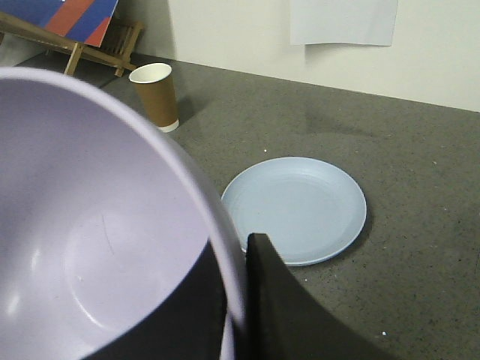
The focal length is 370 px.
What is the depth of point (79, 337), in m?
0.151
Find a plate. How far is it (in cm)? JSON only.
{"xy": [304, 202], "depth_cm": 60.0}
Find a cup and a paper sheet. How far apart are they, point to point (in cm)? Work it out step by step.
Cup: pixel (152, 80), depth ≈ 81.2 cm
Paper sheet: pixel (319, 22), depth ≈ 77.1 cm
Offset across the image ≈ 37.2 cm
Depth offset = 81.2 - 77.1 = 4.1 cm
Straight-line distance = √(offset across the image² + depth offset²) = √(37.2² + 4.1²) = 37.4 cm
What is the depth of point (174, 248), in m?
0.145
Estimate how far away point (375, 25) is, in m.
0.745
